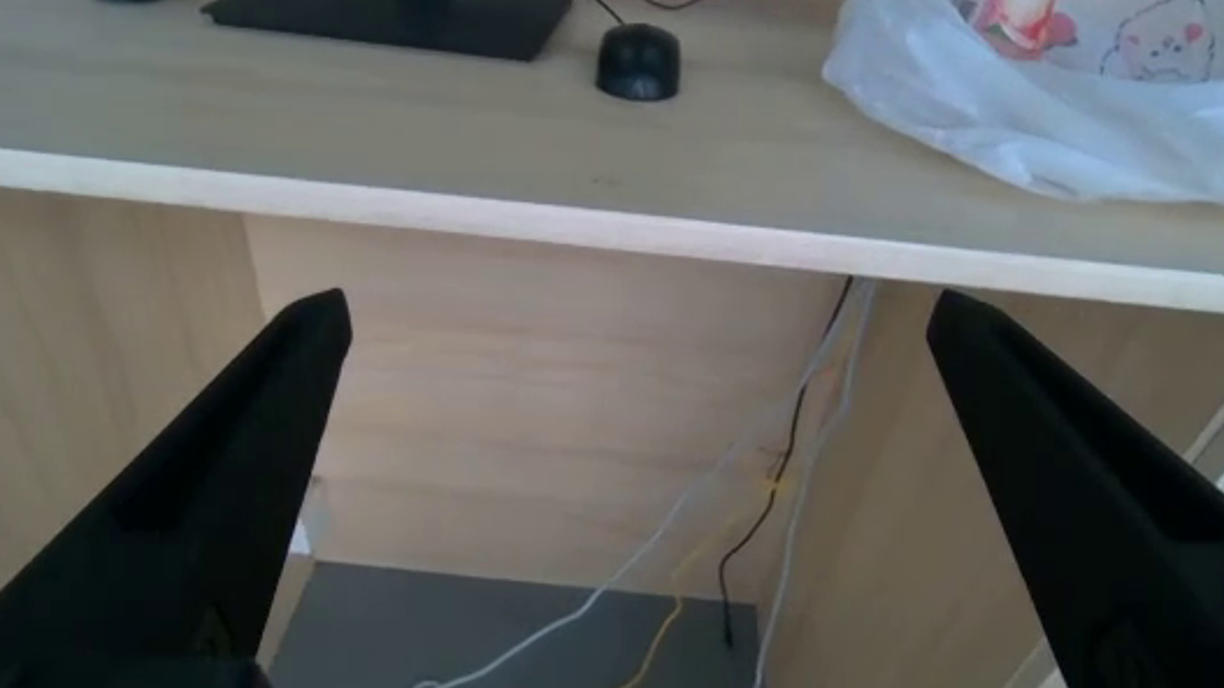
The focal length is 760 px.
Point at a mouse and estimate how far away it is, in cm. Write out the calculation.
Location: (637, 63)
Edges: (598, 62), (679, 62)
Apparent span = 679 - 598 = 81 px
Real span: about 4.7 cm
Distance from the camera = focal length * real span / apparent span = 760 * 4.7 / 81 = 44.1 cm
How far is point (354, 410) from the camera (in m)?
1.032
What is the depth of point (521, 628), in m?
1.157
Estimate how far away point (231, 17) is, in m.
0.483
